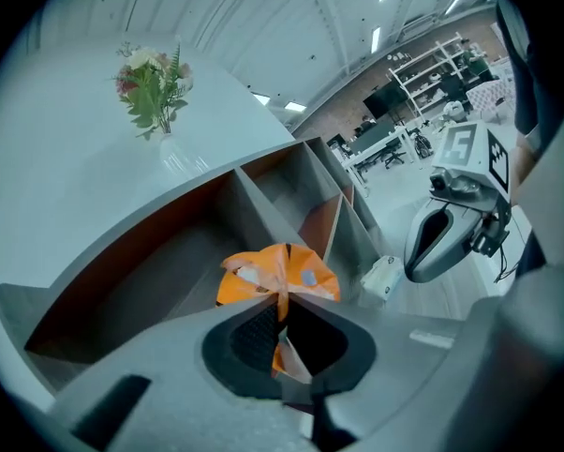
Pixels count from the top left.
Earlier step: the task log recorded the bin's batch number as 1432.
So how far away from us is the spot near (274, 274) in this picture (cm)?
10.7 centimeters
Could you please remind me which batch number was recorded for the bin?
The recorded batch number was 1432.
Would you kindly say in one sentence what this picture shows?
It shows a wide-angle view from a gripper grasping an orange item near an open shelf unit, with flowers on the left and another gripper on the right in a workshop-like room.
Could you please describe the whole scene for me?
A gripper in the foreground holds a crinkled orange item in front of a grey shelf unit with open compartments, and a vase of flowers stands on the white surface beside it. A second gripper with black-and-white square markers is on the right. Behind it is a large room with desks, a chair, shelving and ceiling lights.
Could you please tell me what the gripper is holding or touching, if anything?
The gripper is holding a crinkled orange item that looks like a plastic bag or packet.
